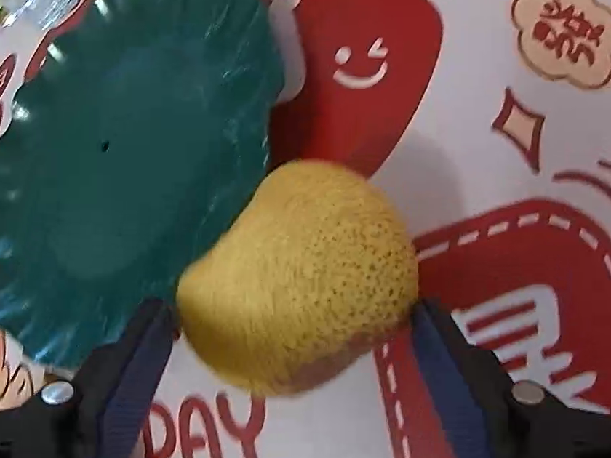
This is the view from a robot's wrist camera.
How wide do my fingers need to spread to hold the yellow speckled pear in inches?
About 2.7 inches
